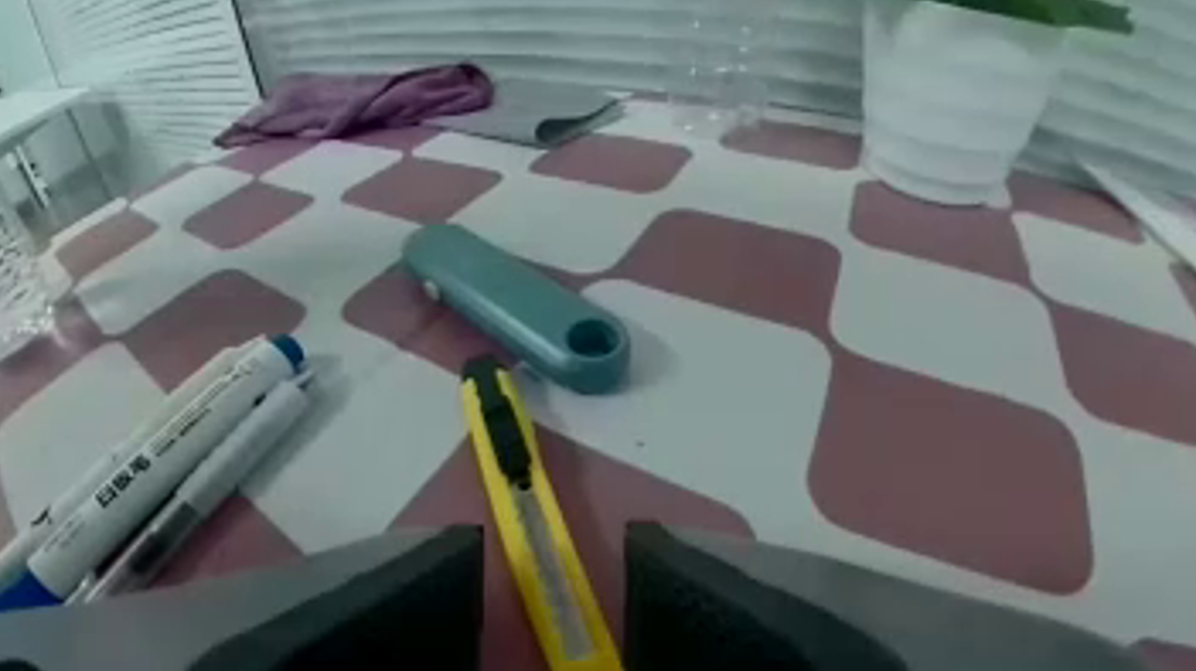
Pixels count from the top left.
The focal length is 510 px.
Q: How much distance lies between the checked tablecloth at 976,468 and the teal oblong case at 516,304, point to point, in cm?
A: Roughly 14.8cm.
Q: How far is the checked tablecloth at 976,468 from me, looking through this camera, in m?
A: Roughly 0.116m.
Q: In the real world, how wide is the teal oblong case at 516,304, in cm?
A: Roughly 3.0cm.
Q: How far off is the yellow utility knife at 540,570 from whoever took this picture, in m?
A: Roughly 0.108m.
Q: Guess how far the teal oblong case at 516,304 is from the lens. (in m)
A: Roughly 0.168m.
